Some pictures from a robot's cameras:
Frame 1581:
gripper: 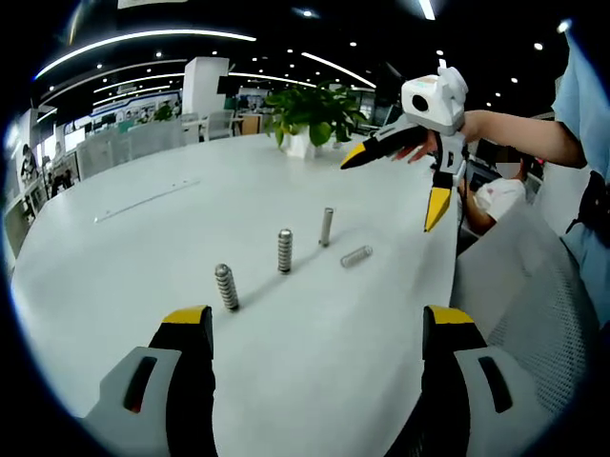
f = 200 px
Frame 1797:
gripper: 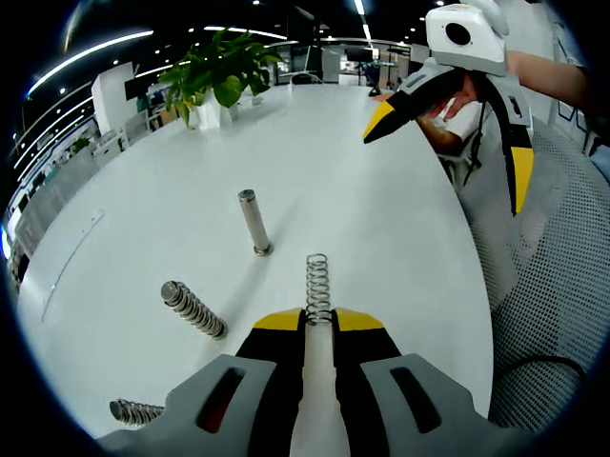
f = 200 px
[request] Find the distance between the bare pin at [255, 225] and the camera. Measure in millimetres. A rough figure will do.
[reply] 142 mm
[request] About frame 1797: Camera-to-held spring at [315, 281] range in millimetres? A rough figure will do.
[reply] 145 mm
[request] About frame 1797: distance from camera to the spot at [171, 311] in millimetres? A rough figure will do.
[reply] 122 mm
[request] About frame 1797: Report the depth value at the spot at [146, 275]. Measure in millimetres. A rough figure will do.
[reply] 145 mm
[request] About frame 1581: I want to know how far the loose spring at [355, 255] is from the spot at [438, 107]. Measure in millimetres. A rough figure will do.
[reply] 219 mm
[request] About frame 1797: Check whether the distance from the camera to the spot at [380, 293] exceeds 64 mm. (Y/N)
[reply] Y
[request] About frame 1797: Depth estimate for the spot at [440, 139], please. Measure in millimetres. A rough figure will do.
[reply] 668 mm
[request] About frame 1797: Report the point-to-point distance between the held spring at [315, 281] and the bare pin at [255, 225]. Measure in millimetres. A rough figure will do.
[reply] 60 mm
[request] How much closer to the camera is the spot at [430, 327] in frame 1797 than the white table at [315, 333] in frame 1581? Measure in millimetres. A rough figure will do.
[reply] 65 mm
